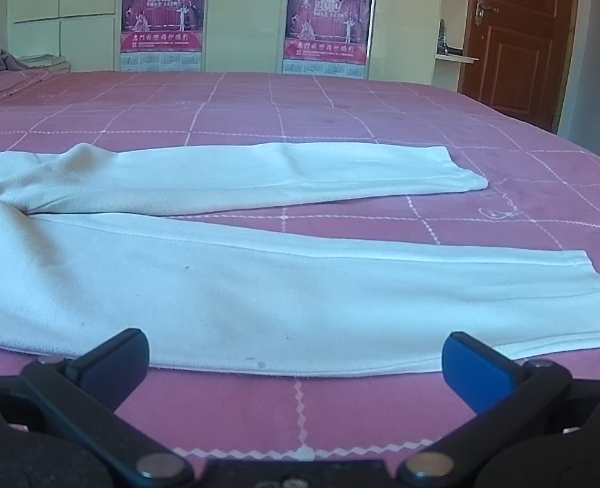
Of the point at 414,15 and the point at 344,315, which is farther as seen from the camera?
the point at 414,15

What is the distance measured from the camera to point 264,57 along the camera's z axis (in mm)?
1982

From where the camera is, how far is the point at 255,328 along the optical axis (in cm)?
30.3

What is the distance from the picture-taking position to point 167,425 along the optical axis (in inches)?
8.81

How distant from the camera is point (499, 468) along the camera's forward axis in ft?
0.177

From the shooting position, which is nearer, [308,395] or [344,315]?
[308,395]

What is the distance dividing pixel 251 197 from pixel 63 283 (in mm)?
239

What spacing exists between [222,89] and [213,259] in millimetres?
834

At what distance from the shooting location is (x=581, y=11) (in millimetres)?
2414

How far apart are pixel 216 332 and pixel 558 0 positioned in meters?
3.238

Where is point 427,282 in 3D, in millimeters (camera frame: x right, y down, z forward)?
(105, 32, 364)

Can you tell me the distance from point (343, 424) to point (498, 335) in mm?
140

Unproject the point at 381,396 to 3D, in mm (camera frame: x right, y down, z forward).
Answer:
(48, 90, 254)

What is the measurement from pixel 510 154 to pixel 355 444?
2.273 feet

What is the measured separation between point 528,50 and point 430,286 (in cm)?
292.6

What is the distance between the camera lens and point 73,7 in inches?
67.84

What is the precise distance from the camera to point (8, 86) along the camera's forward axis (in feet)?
3.812

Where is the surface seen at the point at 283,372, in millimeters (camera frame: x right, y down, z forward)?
(-10, 77, 266)

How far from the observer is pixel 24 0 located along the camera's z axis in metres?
1.656

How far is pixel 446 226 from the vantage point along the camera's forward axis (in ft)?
1.592

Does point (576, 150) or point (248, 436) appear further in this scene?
point (576, 150)

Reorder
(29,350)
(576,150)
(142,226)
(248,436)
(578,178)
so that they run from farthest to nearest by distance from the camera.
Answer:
(576,150) > (578,178) > (142,226) > (29,350) > (248,436)

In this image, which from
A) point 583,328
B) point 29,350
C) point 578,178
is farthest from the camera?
point 578,178
